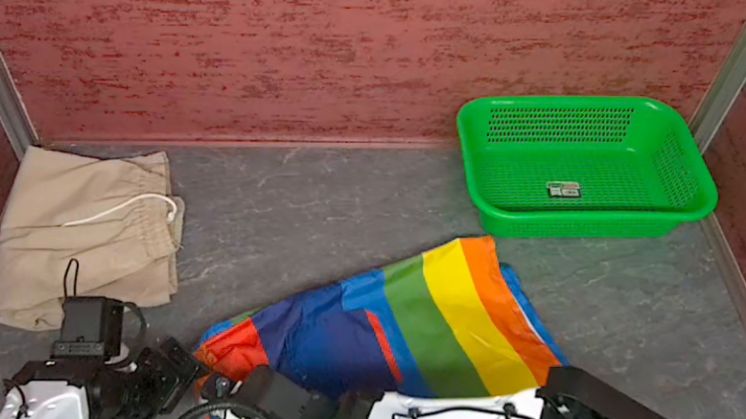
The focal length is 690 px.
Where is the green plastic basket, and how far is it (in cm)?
(622, 169), 121.2 cm
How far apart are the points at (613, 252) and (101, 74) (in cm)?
88.2
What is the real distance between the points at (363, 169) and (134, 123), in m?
0.416
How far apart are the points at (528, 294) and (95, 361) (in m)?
0.645
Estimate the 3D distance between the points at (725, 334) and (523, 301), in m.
0.295
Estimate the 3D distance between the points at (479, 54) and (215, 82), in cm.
44.0
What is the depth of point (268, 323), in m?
0.934
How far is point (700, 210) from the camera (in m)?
1.038
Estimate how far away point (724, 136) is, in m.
1.197
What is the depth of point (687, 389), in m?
0.954
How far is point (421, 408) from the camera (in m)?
0.599
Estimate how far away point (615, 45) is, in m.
1.110
